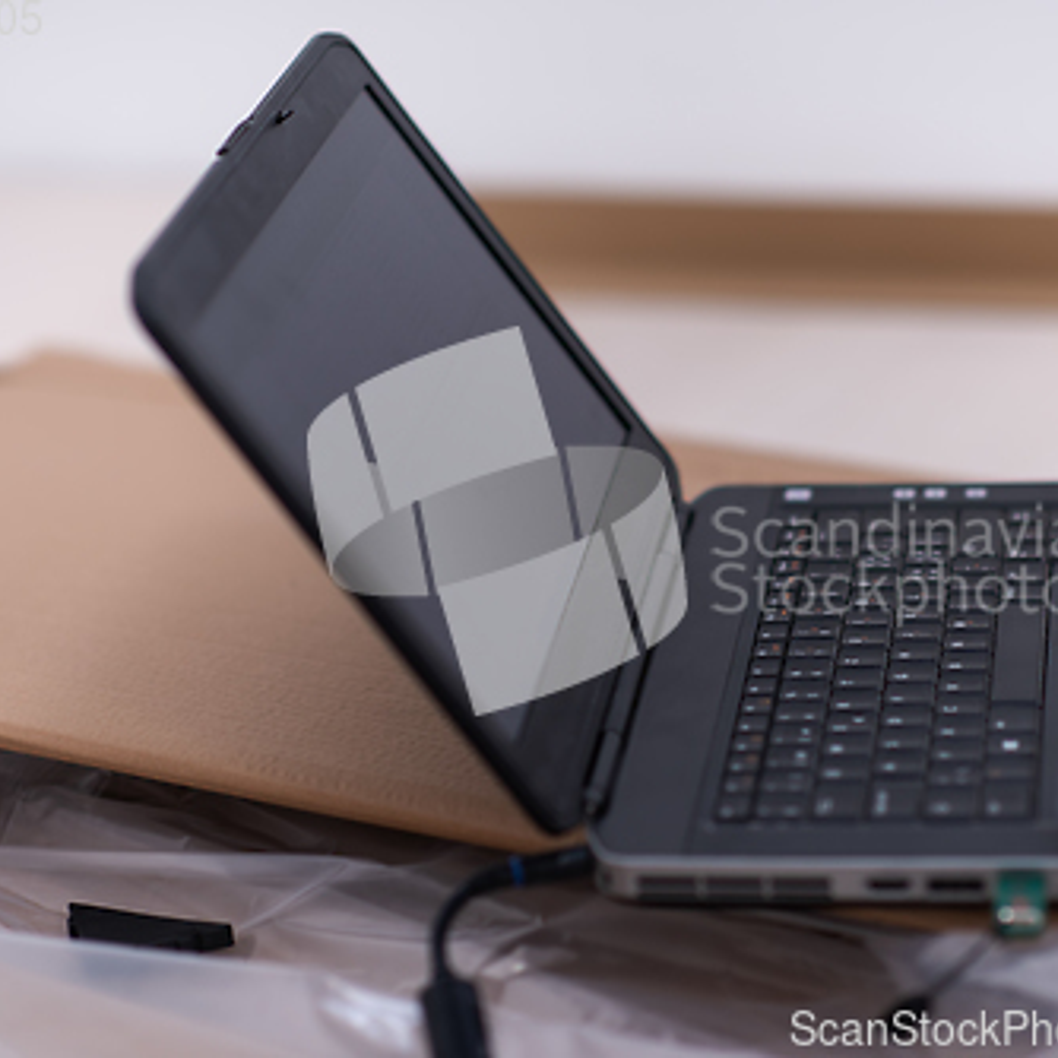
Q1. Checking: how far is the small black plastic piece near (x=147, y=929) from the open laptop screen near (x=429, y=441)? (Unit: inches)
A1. About 8.4 inches.

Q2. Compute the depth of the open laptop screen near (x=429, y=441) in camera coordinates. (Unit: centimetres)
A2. Somewhere near 81.0 centimetres.

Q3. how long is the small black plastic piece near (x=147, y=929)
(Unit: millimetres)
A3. That's around 61 millimetres.

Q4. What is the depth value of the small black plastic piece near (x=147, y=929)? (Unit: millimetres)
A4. I'd estimate 831 millimetres.

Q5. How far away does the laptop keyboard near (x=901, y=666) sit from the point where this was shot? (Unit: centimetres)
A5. Approximately 82.3 centimetres.

